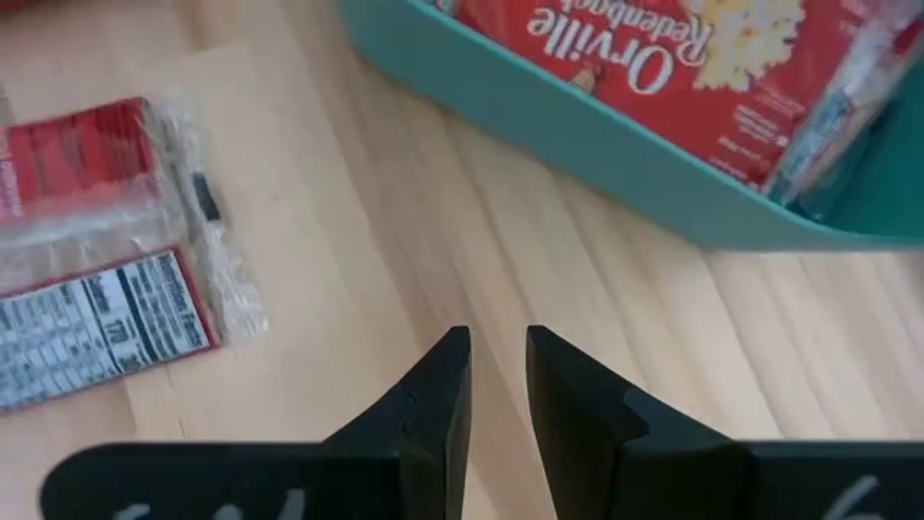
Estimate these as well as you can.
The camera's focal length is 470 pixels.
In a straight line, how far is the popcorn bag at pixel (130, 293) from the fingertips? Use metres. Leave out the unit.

0.146

